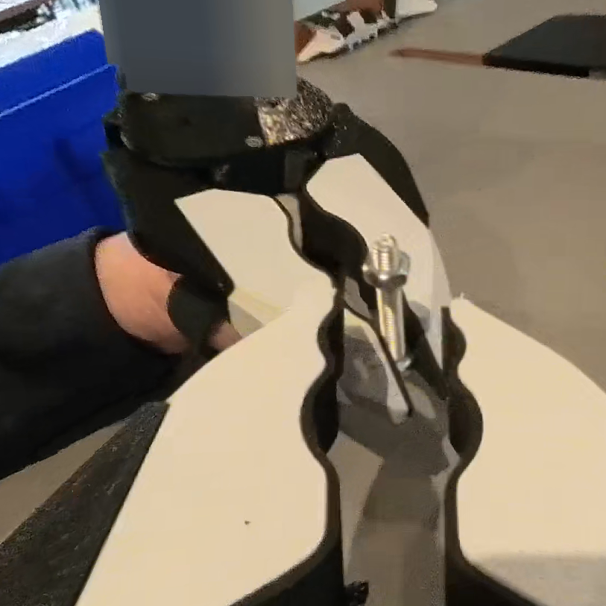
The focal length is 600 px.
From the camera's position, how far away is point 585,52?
0.446 meters

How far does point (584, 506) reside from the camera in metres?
0.070

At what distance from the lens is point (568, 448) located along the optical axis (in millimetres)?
79

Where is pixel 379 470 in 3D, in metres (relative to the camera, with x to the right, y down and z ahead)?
(0.028, 0.060, 0.205)

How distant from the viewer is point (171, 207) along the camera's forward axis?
18.8 centimetres

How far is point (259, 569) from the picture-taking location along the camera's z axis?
0.067 meters

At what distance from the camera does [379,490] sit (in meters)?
0.198

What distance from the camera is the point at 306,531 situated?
71mm

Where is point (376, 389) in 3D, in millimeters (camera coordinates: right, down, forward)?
(20, 23, 151)

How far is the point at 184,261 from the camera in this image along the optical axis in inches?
6.86

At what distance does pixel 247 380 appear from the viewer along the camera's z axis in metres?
0.100
